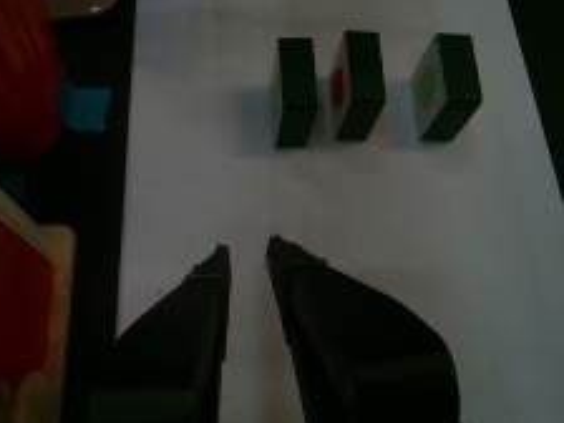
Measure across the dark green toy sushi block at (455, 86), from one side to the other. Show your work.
Real size ≈ 3.9 cm
Opposite edges: (414, 86), (479, 86)
Size in pixels = 479 - 414 = 65 px
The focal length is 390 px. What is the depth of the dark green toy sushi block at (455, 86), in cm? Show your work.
Distance = focal length · real size / size in pixels = 390 · 3.9 / 65 = 23.4 cm
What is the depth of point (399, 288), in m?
0.224
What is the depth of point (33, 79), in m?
0.197
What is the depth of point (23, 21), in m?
0.177
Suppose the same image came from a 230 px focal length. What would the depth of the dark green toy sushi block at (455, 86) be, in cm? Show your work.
Distance = focal length · real size / size in pixels = 230 · 3.9 / 65 = 13.8 cm
